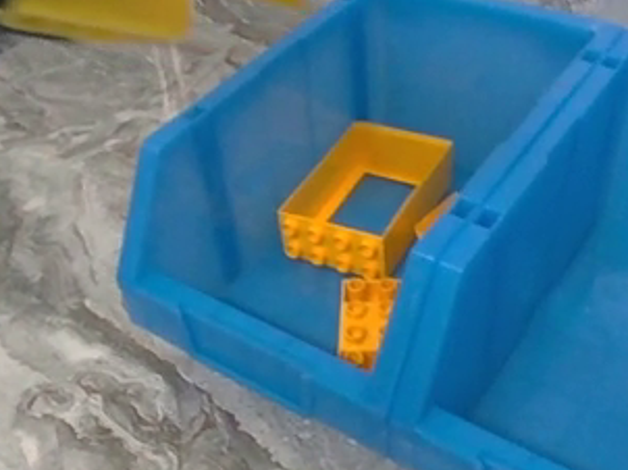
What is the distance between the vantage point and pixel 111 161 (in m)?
0.558

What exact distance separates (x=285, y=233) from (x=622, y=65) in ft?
0.631

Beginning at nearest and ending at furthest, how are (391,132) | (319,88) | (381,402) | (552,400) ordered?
(381,402) → (552,400) → (319,88) → (391,132)

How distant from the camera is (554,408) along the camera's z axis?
37.9 cm

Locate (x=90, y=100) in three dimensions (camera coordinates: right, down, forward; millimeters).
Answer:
(-169, -101, 618)

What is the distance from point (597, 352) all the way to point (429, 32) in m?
0.205

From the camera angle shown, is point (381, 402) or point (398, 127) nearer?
point (381, 402)

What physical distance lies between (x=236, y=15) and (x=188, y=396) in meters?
0.404

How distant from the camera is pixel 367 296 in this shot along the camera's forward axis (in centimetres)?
41.4

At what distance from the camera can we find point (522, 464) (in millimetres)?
298

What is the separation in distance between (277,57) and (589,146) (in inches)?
6.38

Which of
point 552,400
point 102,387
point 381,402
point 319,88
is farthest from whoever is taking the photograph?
point 319,88

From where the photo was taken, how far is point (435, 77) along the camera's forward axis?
1.610ft

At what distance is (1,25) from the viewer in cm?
24.2

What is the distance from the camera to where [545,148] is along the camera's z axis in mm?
350

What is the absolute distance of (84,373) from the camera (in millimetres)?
417

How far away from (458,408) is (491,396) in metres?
0.037

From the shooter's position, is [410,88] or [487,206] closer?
[487,206]

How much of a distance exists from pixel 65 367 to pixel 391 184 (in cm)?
22.3

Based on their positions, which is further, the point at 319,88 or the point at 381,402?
the point at 319,88

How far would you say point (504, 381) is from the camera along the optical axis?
1.285 feet

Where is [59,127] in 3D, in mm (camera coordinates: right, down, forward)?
(-185, -77, 594)

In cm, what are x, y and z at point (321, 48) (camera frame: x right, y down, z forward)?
(0.4, -10.2, 45.5)
